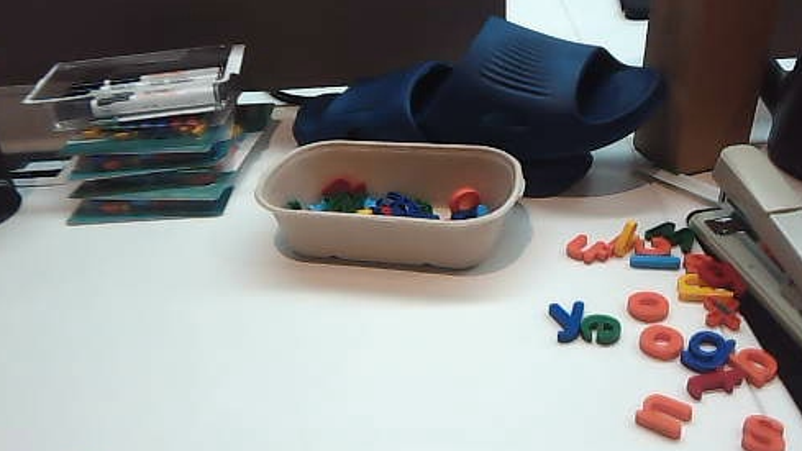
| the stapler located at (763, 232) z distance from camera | 45.9 centimeters. |
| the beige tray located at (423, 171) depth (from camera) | 57.8 centimeters. |
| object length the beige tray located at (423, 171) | 18.1 centimeters. |
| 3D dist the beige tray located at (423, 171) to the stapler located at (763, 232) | 24.3 centimeters. |
